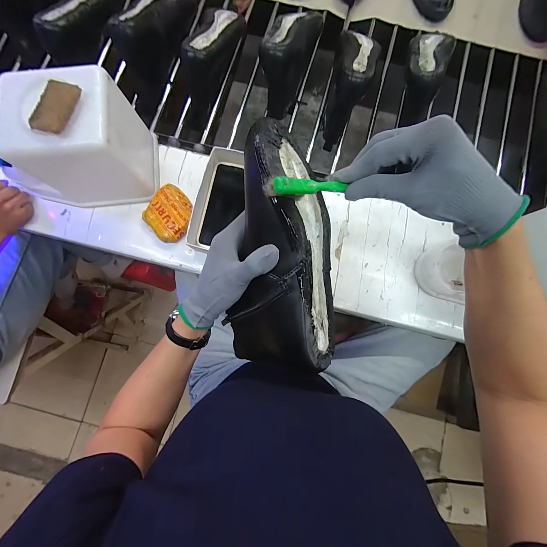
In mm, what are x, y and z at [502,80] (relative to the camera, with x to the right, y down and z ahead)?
(537, -452, 594)

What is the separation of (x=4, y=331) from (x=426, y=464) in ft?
5.080

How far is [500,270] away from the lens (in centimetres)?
21.9

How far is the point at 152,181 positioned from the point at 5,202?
25.1cm

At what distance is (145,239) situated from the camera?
1.572ft

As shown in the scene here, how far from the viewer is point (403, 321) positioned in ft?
1.526

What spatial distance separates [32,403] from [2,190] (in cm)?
125.9

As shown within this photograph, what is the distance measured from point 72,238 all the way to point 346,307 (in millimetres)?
536

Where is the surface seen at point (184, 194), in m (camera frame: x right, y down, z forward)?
(-0.173, -0.153, 0.492)

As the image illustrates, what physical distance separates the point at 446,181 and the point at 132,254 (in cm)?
49.8

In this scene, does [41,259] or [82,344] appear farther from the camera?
[82,344]

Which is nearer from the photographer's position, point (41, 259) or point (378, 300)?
point (378, 300)

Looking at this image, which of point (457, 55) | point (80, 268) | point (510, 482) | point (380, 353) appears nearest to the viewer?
point (510, 482)

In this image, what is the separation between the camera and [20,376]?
2.179 ft

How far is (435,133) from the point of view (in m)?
0.186

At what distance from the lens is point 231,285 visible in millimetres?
257

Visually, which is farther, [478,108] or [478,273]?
[478,108]

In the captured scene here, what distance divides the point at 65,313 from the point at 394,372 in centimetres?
105.0

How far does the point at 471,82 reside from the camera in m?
0.589

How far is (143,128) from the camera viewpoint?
46.3 centimetres

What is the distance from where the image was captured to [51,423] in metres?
1.203

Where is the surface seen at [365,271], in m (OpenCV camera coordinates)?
(0.173, -0.003, 0.480)

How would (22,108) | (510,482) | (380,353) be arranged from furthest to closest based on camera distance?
(380,353) → (22,108) → (510,482)
